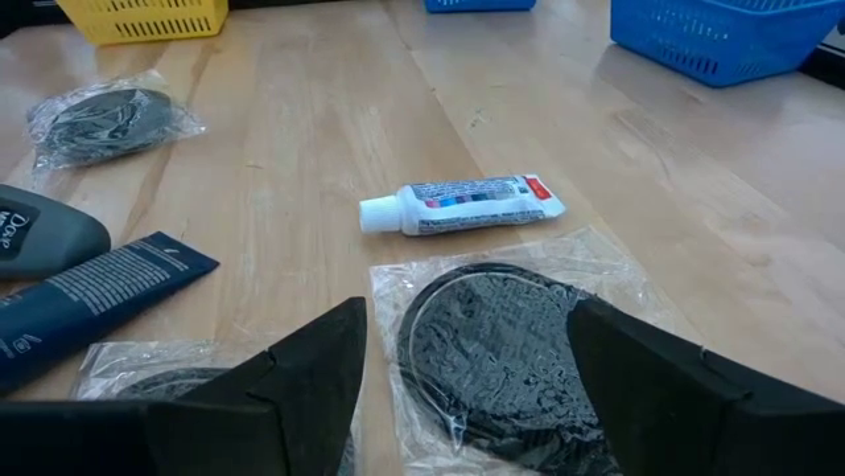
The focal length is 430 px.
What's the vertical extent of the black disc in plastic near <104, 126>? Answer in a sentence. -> In this pose, the height of the black disc in plastic near <104, 126> is 1.5cm.
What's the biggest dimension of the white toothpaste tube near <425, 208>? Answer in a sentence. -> Based on the photo, the length of the white toothpaste tube near <425, 208> is estimated at 10.1cm.
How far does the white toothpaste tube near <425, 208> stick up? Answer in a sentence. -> In this pose, the height of the white toothpaste tube near <425, 208> is 1.9cm.
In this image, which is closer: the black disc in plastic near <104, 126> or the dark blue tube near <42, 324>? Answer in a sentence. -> In this photo, of the black disc in plastic near <104, 126> and the dark blue tube near <42, 324>, the one closer to the camera is the dark blue tube.
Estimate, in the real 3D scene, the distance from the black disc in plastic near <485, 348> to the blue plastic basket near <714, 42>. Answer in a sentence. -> The black disc in plastic near <485, 348> and the blue plastic basket near <714, 42> sit about 31.1cm from each other.
